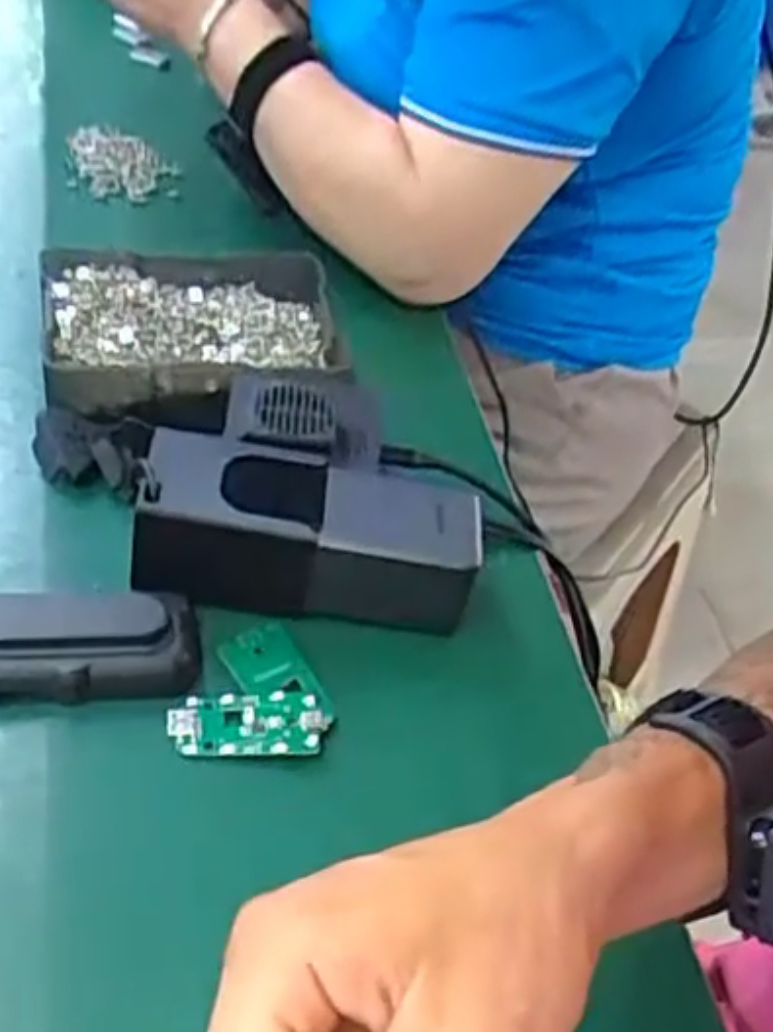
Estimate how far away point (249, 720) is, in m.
0.47
